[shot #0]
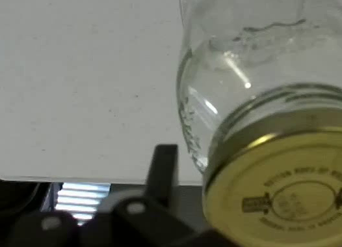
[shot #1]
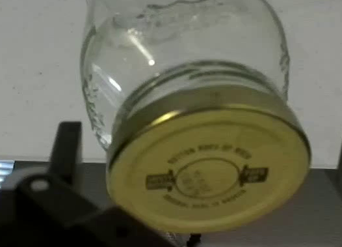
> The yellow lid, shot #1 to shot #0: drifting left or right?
Right
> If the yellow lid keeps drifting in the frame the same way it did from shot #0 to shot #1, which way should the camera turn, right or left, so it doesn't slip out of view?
Left
